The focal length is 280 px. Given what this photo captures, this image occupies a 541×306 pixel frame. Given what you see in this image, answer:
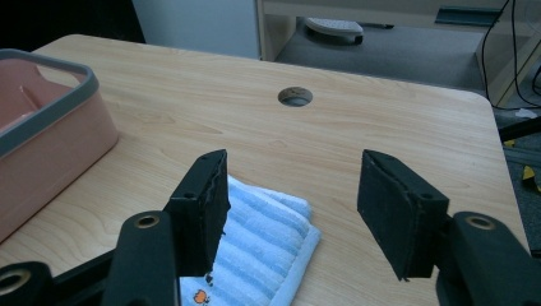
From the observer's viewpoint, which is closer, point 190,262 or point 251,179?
point 190,262

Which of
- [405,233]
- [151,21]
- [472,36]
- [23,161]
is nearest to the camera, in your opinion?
[405,233]

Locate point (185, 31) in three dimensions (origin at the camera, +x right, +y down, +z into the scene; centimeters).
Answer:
(-47.1, -69.0, 155.1)

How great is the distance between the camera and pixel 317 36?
1854mm

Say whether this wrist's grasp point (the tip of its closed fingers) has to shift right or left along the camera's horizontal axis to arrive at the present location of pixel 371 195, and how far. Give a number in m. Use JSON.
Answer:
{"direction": "right", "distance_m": 0.024}

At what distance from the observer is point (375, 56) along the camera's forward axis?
1.623 meters

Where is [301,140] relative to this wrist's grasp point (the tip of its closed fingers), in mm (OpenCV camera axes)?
(29, -23, 213)

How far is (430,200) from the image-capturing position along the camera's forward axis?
0.066 metres

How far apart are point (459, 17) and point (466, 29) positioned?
59mm

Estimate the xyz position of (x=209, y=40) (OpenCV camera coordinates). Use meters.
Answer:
(-0.332, -0.636, 1.545)

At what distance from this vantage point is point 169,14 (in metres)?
1.509

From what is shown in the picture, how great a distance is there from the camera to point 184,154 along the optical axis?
1.047 feet

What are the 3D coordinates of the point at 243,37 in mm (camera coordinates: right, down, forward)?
(-140, -621, 1477)

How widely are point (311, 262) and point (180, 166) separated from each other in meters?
0.173

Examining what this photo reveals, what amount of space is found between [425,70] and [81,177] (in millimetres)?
1655

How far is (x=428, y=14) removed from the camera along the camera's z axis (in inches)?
44.55

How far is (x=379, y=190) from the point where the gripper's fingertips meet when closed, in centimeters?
3.8

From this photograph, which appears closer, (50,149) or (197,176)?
(197,176)

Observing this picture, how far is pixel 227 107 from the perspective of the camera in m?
0.380

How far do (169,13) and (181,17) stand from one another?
76 millimetres

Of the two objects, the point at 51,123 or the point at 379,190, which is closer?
the point at 379,190

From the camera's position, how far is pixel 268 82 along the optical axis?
16.52 inches

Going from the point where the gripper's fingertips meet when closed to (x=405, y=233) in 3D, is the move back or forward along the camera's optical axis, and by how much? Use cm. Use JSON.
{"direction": "back", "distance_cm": 4.1}

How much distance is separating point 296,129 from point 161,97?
0.209m

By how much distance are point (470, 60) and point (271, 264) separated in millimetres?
1852

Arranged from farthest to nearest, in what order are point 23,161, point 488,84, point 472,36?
point 472,36
point 488,84
point 23,161

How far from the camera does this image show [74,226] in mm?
260
